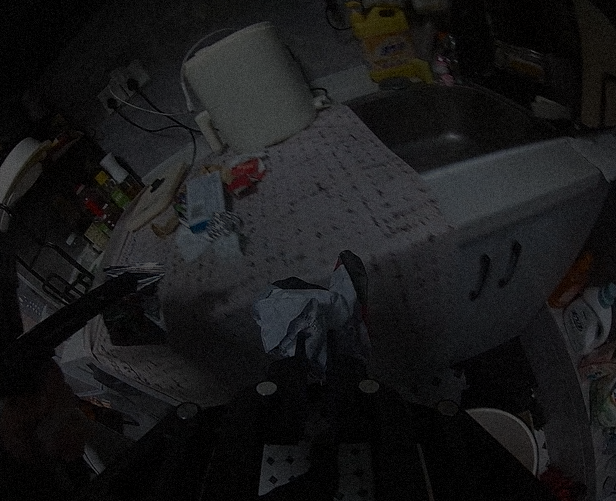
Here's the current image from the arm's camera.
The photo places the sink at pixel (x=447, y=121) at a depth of 51.6 cm.
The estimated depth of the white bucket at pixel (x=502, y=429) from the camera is 25.7 cm.
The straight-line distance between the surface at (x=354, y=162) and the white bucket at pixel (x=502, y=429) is 49.7 cm.
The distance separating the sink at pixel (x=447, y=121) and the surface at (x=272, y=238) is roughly 53.1 cm.
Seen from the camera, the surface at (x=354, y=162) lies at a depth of 35.3 cm.
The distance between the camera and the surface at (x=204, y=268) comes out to 34.6 cm.
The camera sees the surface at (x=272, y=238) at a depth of 32.5 cm.
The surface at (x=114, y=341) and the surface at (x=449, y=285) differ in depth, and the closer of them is the surface at (x=114, y=341).
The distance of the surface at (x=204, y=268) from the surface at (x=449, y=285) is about 33.6 cm.
